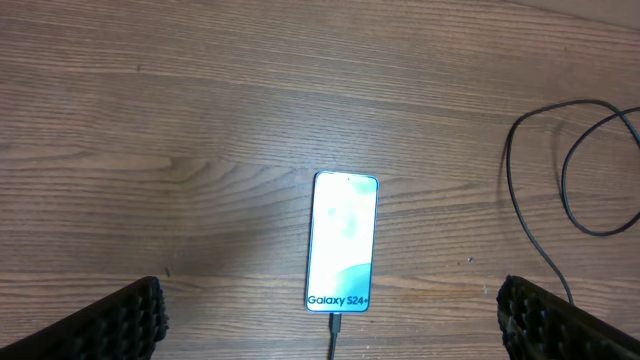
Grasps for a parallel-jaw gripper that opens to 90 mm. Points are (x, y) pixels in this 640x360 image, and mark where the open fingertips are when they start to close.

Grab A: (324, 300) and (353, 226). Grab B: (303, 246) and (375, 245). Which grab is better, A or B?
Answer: B

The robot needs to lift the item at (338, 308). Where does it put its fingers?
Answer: [[301, 250], [376, 253]]

